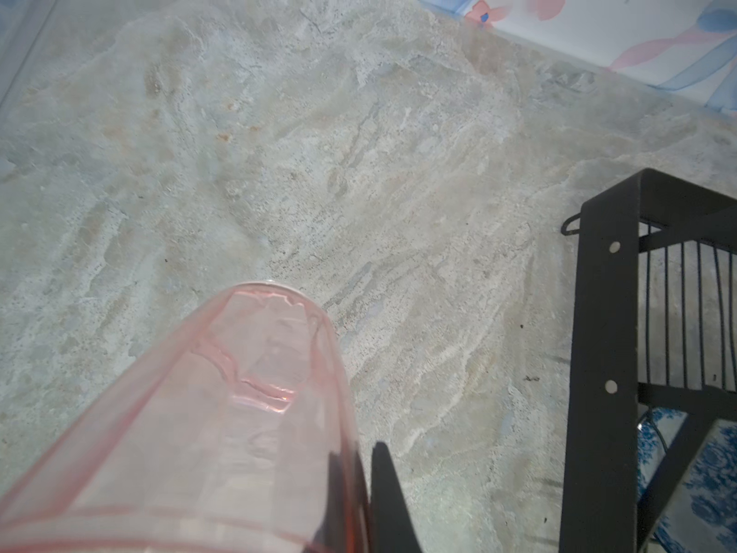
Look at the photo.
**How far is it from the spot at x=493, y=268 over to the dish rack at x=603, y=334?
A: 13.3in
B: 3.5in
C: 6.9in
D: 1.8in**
B

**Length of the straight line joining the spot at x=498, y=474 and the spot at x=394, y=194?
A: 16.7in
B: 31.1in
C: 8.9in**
C

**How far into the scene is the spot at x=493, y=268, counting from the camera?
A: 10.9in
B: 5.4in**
A

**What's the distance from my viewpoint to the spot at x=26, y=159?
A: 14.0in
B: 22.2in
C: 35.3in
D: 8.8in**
D

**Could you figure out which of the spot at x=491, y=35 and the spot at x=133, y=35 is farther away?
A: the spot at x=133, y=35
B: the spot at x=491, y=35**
B

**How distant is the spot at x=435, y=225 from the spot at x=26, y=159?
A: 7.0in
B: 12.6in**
B

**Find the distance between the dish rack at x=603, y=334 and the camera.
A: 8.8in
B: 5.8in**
A

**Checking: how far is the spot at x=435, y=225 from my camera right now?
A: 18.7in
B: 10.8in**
B

